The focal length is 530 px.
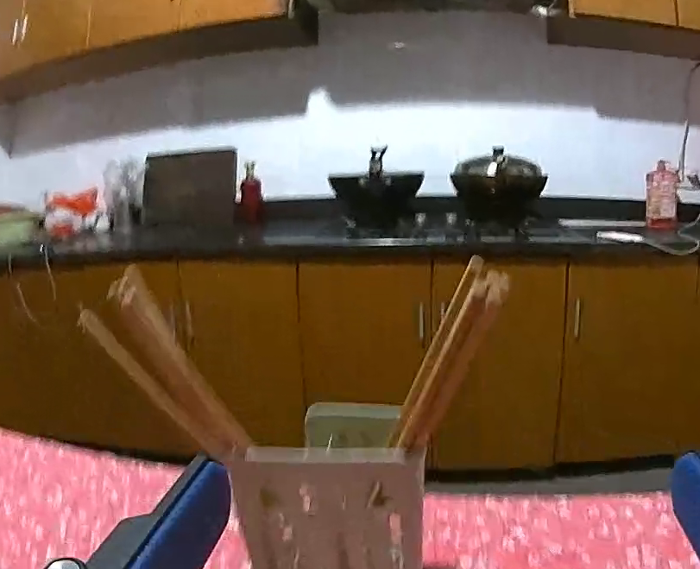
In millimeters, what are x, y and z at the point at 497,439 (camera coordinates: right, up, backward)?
(436, -470, -1516)

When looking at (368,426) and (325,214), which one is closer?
(368,426)

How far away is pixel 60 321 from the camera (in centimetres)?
168.0

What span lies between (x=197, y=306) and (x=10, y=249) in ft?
2.908

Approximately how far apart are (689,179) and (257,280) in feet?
5.457

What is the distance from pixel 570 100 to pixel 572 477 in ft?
4.494

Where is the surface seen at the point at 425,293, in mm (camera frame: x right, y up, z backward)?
(207, -23, -1462)

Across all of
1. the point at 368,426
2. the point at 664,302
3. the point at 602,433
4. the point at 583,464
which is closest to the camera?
the point at 368,426

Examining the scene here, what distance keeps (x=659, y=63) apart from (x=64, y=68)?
7.951 feet

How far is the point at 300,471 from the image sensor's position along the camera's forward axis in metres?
0.319

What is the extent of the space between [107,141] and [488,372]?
1871 millimetres

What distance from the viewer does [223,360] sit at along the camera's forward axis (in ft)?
5.244

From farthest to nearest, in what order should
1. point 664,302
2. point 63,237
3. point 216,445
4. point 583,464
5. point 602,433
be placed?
point 63,237, point 583,464, point 602,433, point 664,302, point 216,445

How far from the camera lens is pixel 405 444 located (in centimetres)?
31.1

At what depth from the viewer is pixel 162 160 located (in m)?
2.069

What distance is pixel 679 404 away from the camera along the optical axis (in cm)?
139.7

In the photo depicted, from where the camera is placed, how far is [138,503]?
486mm

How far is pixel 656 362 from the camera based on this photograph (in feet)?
4.544

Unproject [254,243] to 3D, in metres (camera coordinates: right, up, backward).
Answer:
(-0.281, 0.118, -1.537)

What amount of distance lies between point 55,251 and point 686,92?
2.431 m

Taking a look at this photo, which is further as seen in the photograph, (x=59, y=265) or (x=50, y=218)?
(x=50, y=218)

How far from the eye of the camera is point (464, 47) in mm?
1853

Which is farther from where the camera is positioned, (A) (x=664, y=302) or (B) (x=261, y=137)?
(B) (x=261, y=137)
